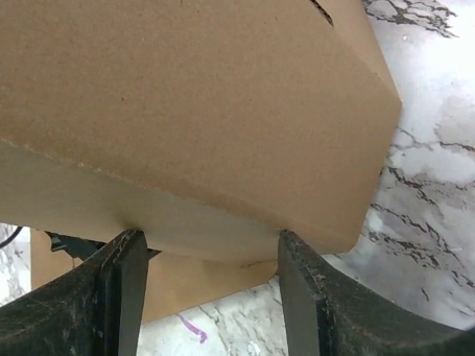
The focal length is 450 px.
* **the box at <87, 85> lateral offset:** left: 2.2 centimeters
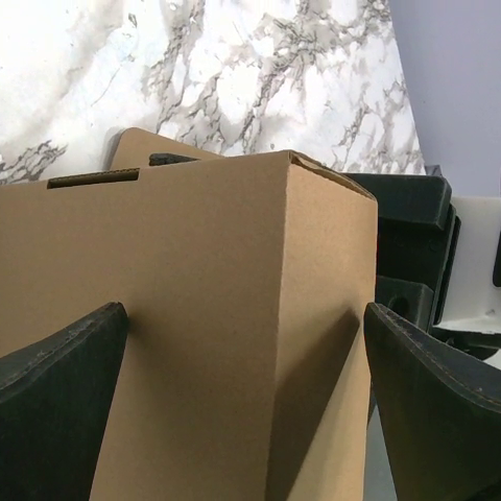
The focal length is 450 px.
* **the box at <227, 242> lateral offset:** left: 0.4 centimeters
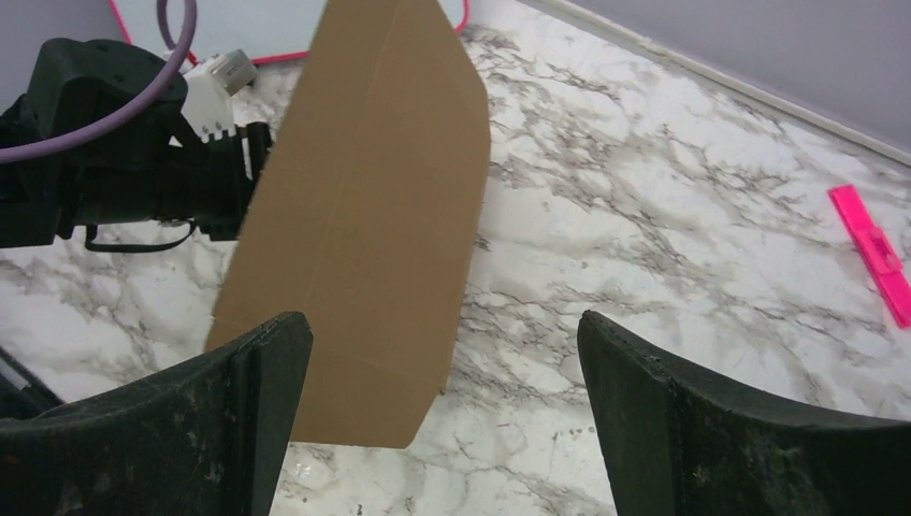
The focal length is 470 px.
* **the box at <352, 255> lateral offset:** left: 6.1 centimeters
